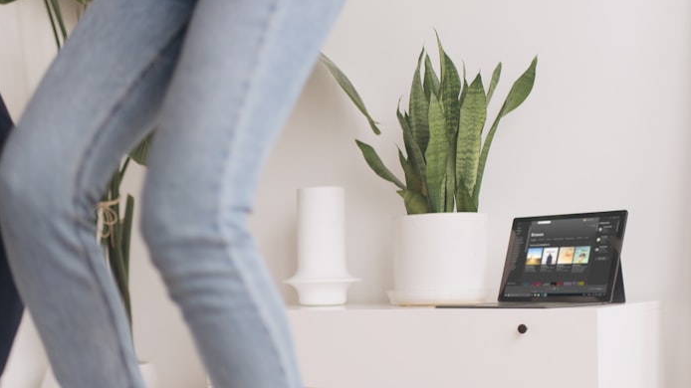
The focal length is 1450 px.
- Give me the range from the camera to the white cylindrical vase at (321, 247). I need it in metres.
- 3.903 metres
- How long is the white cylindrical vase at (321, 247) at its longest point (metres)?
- 0.320 metres
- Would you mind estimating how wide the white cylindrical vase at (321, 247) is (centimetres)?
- 12.9 centimetres
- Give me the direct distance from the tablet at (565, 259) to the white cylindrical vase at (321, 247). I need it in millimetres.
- 656 millimetres
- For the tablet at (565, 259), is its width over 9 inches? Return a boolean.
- true
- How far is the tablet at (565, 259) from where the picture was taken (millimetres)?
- 3599 millimetres
